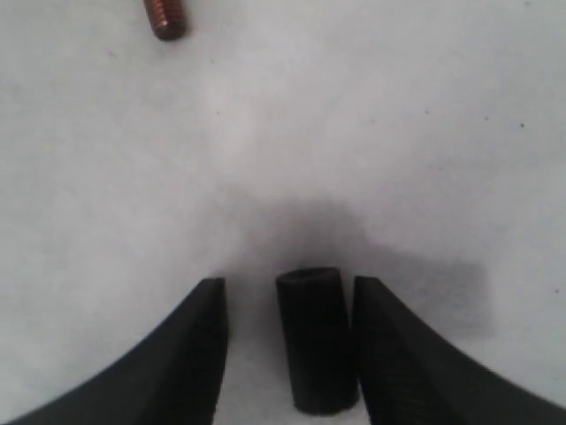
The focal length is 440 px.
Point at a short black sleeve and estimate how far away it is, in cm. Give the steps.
Pixel: (317, 350)
Edge pixels: (285, 346), (349, 337)
Apparent size = √((349 - 285)² + (346 - 337)²) = 65 px
Physical size ≈ 1.6 cm
Depth = focal length · physical size / apparent size = 440 · 1.6 / 65 = 10.8 cm
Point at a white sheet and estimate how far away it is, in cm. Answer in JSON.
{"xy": [398, 134], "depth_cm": 12.3}
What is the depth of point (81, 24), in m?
0.118
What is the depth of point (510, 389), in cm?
6.8
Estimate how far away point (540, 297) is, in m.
0.125
